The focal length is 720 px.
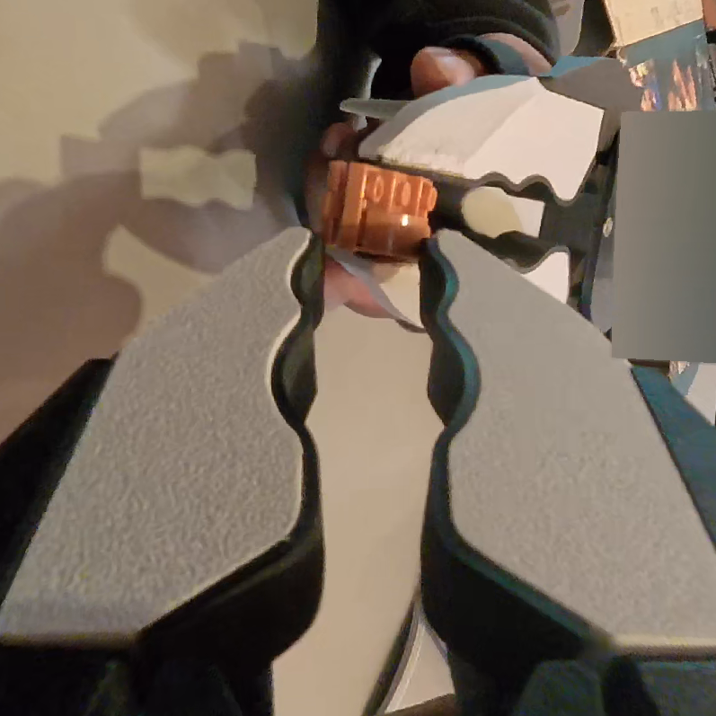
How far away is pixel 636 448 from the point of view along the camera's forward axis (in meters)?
0.08

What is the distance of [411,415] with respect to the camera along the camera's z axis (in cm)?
34.6

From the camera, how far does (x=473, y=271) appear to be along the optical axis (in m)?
0.11

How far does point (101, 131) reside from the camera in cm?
21.3

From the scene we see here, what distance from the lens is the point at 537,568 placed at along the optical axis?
71mm

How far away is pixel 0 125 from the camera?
19.0cm

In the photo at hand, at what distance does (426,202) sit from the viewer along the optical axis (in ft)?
0.45

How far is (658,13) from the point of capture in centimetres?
45.1

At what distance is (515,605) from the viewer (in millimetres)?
69
